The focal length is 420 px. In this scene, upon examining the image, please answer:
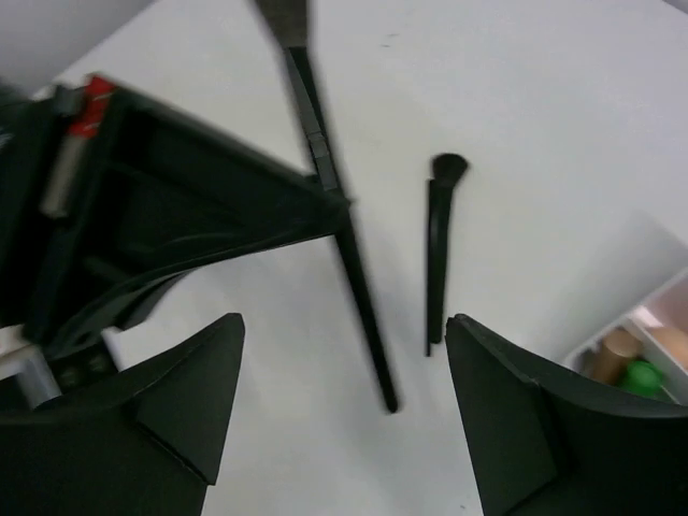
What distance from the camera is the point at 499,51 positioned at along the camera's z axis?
459 millimetres

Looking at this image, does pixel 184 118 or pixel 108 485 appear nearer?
pixel 108 485

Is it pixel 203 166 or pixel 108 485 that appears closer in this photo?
pixel 108 485

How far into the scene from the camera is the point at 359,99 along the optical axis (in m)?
0.487

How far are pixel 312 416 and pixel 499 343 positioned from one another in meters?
0.305

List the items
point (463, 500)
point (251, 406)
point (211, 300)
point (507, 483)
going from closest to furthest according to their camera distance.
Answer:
point (507, 483), point (463, 500), point (251, 406), point (211, 300)

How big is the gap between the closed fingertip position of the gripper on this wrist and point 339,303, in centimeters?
26.4

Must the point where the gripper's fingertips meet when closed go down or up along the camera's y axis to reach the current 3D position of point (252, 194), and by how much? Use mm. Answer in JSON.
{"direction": "up", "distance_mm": 45}

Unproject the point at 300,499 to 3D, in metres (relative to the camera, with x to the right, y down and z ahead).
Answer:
(-0.045, 0.205, 0.364)

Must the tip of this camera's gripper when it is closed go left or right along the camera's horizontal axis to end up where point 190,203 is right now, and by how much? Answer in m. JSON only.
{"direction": "left", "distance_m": 0.054}

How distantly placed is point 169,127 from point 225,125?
0.416 metres

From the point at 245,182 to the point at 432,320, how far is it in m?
0.271

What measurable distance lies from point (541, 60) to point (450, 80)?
94 millimetres

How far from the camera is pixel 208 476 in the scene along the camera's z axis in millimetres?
112

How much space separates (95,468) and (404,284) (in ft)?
1.149

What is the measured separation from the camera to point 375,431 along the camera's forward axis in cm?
36.6

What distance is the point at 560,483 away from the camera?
0.234ft

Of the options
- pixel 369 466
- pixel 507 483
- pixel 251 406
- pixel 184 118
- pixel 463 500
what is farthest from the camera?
pixel 251 406

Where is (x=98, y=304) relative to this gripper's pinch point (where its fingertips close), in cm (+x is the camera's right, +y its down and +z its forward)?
(-8.8, -0.7, 0.1)

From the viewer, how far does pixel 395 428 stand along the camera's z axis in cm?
36.3

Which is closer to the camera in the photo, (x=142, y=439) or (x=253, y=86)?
(x=142, y=439)

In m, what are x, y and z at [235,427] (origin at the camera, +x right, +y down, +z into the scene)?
(-0.110, 0.156, 0.399)

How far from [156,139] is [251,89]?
0.433 m

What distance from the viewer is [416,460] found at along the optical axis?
351 millimetres

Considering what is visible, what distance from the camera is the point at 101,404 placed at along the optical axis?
0.243ft

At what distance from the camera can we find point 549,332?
35.6 cm

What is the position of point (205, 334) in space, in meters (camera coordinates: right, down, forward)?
(-0.042, 0.021, 0.123)
